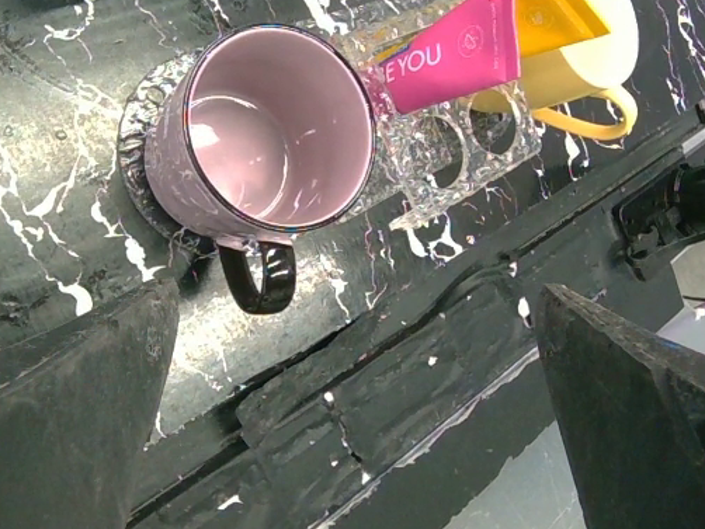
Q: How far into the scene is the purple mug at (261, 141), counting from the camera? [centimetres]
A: It's about 33.3 centimetres away.
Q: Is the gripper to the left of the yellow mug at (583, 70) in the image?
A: yes
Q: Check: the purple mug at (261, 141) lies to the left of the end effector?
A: yes
